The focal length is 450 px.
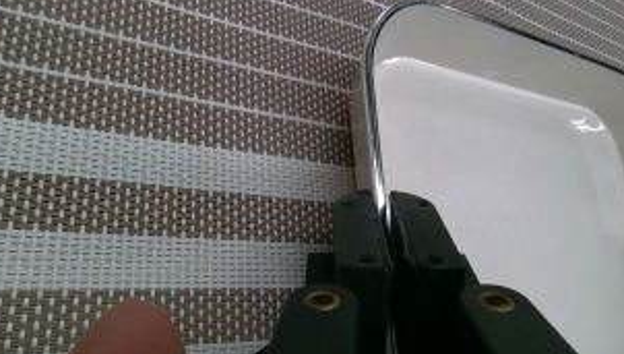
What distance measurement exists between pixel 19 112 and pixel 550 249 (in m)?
0.158

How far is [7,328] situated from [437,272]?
7.6 centimetres

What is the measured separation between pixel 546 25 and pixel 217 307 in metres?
0.207

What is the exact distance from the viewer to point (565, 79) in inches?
6.80

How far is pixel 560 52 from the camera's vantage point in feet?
0.529

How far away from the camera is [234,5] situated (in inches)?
5.18

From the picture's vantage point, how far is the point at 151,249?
97 millimetres

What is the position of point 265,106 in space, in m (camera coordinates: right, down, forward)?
(-0.012, -0.019, 0.124)

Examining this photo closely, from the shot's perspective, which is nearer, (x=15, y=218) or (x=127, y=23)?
(x=15, y=218)

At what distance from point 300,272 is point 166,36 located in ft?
0.224

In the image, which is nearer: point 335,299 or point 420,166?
point 335,299

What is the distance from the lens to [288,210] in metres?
0.116

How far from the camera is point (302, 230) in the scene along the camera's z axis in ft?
0.378

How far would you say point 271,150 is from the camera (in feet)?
0.393

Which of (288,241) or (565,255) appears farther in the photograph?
(565,255)

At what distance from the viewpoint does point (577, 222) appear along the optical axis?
0.161m

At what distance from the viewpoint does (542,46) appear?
0.519 ft

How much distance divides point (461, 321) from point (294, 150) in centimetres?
7.0

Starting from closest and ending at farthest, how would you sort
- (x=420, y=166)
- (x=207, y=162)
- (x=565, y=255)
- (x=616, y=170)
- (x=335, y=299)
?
(x=335, y=299) → (x=207, y=162) → (x=420, y=166) → (x=565, y=255) → (x=616, y=170)

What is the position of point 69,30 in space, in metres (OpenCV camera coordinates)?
(-0.055, -0.033, 0.107)

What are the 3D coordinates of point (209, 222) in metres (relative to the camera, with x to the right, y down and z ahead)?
(-0.023, 0.011, 0.105)

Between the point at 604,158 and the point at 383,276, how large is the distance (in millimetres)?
155

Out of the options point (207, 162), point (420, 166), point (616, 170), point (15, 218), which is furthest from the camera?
point (616, 170)
